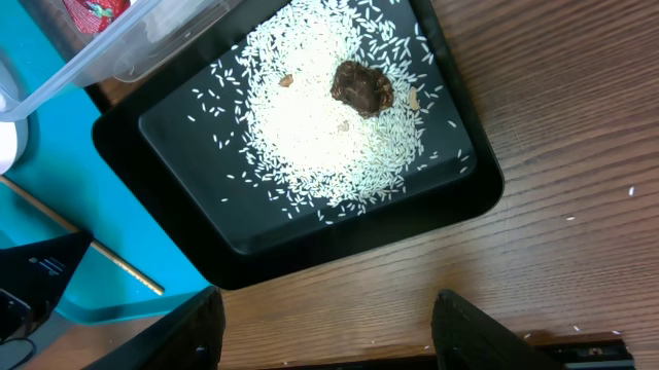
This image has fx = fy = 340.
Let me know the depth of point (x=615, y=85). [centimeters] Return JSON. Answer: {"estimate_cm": 20.2}
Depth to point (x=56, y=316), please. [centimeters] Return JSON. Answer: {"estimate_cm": 46.8}
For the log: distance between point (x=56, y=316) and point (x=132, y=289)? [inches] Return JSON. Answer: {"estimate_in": 6.0}
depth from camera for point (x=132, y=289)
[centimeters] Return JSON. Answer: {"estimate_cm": 42.3}
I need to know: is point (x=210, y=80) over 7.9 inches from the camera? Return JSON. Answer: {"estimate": true}
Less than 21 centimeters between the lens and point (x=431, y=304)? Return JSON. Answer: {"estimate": false}
